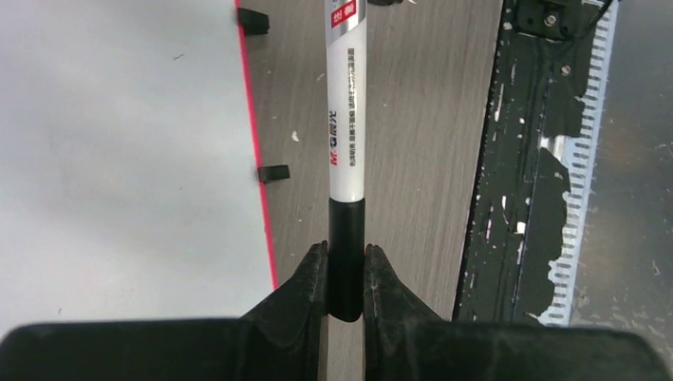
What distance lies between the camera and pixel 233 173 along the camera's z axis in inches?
14.15

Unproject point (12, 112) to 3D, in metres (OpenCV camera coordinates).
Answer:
(-0.184, -0.044, 0.239)

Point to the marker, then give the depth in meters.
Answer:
(345, 96), 0.106 meters

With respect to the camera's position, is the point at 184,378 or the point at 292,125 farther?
the point at 292,125

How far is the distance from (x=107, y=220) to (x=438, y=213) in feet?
0.979

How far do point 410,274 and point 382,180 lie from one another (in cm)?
10.1

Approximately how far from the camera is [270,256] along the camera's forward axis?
1.265 feet

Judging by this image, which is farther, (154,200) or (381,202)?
(381,202)

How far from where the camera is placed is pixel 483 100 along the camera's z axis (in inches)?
17.00

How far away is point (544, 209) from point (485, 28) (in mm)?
204

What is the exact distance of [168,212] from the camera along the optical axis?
309mm

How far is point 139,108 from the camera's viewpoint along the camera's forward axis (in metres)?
0.298

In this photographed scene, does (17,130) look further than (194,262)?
No

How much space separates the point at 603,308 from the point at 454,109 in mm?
276

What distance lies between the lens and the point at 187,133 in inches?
12.88

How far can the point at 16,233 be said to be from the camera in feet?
0.768

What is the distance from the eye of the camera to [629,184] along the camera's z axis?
44.3 centimetres

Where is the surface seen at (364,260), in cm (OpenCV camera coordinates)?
(0.9, 2.1, 12.2)
